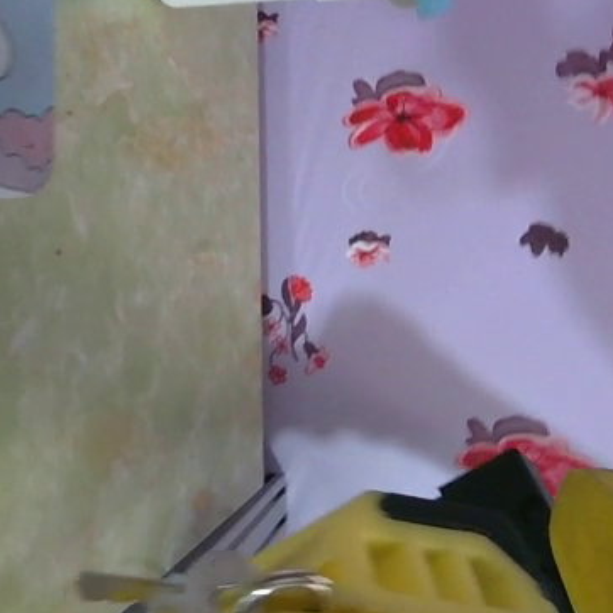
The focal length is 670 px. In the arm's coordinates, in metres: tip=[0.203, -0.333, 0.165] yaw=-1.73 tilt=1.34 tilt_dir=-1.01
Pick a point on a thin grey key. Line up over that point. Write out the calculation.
Thin grey key: at (156, 591)
Where the gripper would land: left of the image
Offset right in the image ≈ 0.016 m
Offset up in the image ≈ -0.024 m
Image right, in the arm's axes = (cos(yaw), sin(yaw)) = (cos(-1.73), sin(-1.73)) = (-0.159, -0.987)
Image up, in the arm's axes = (-sin(yaw), cos(yaw)) = (0.987, -0.159)
Move = offset right × image right + offset up × image up = 0.016 × (-0.159, -0.987) + (-0.024) × (0.987, -0.159) = (-0.026, -0.012) m
New position = tip + move = (0.203, -0.333) + (-0.026, -0.012) = (0.177, -0.345) m
Length of the move = √((-0.026)² + (-0.012)²) = 0.029 m
Lined up before the move (within 0.02 m)? 0.029 ≥ 0.02, so no
